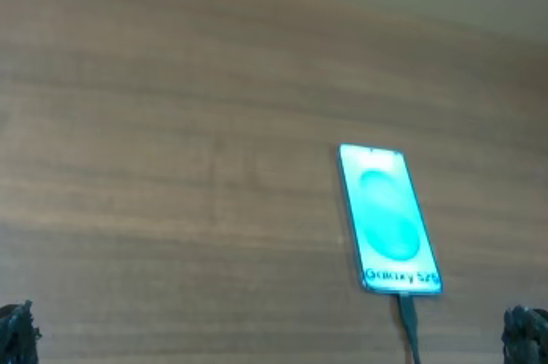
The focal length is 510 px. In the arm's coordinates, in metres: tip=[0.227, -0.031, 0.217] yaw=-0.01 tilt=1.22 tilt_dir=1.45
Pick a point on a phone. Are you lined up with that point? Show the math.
Phone: pixel (399, 269)
Spot straight below the gripper: below the image
Gap right in the image ≈ 0.169 m
Gap up in the image ≈ 0.164 m
Image right, in the arm's axes = (cos(yaw), sin(yaw)) = (cos(-0.01), sin(-0.01)) = (1.000, -0.010)
Image up, in the arm's axes = (-sin(yaw), cos(yaw)) = (0.010, 1.000)
Move = gap right × image right + gap up × image up = 0.169 × (1.000, -0.010) + 0.164 × (0.010, 1.000) = (0.171, 0.162) m
Goal = tip + move = (0.227, -0.031) + (0.171, 0.162) = (0.398, 0.131) m
Distance to move = √(0.171² + 0.162²) = 0.236 m
Lined up (within 0.02 m)? 0.236 ≥ 0.02, so no
